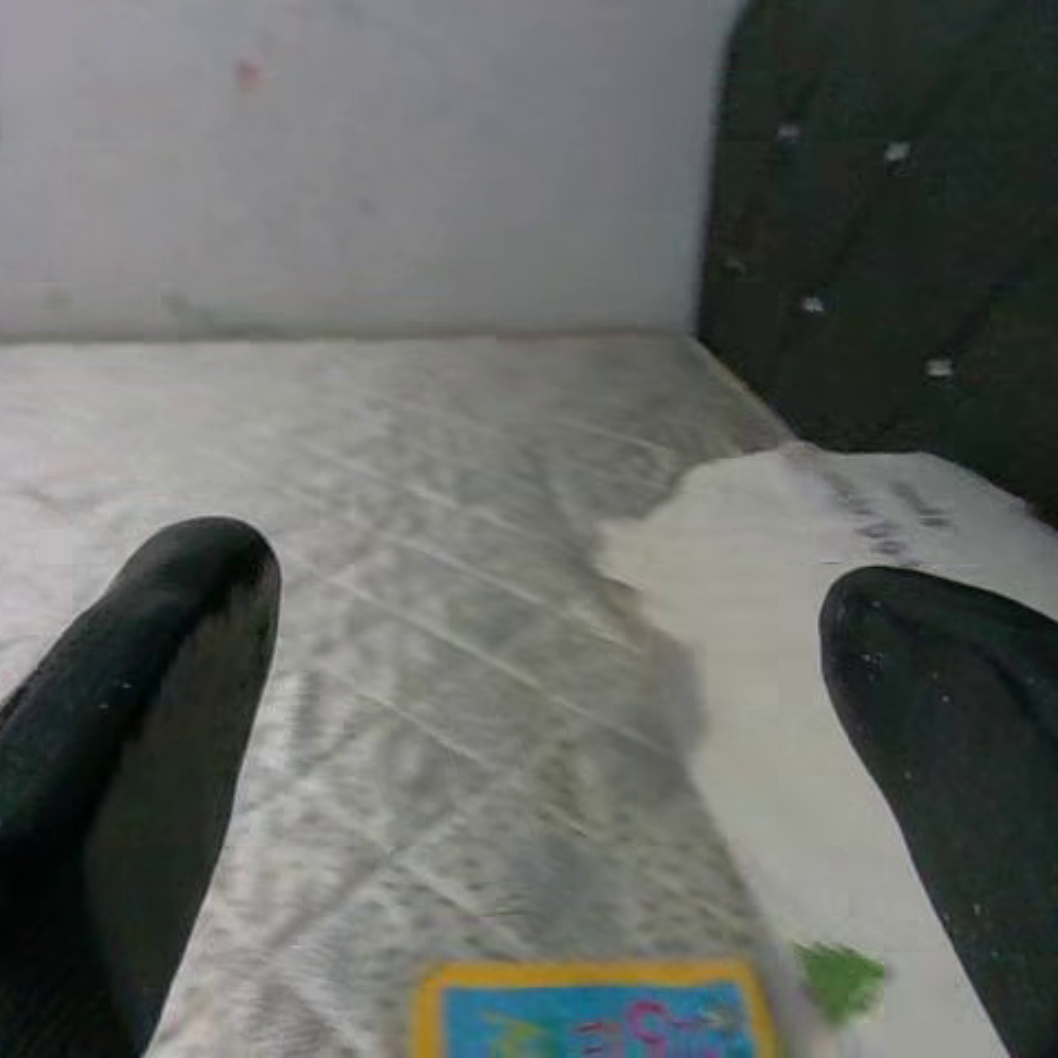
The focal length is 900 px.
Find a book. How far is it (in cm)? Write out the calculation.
Location: (596, 1015)
Edges: (411, 1008), (770, 1008)
Size in pixels = 770 - 411 = 359 px
Real size ~ 19.1 cm
Depth = focal length * real size / size in pixels = 900 * 19.1 / 359 = 47.9 cm
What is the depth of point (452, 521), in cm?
93.4
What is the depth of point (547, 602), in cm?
80.7
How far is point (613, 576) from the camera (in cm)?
75.9
